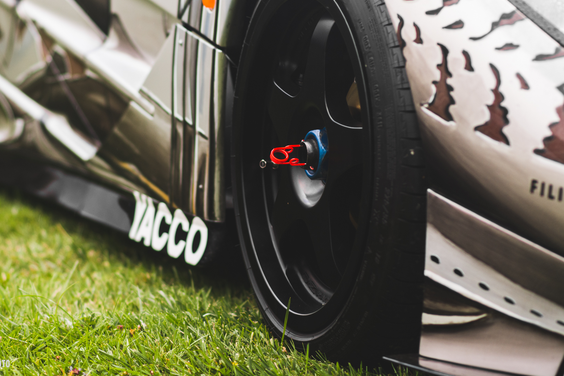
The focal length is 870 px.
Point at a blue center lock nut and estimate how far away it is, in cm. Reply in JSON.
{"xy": [315, 154], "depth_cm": 133.9}
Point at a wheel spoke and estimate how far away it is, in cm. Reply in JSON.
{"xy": [317, 62], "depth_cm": 134.0}
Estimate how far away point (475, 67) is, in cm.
111.3
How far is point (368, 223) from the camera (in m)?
1.208
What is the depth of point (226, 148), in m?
1.535
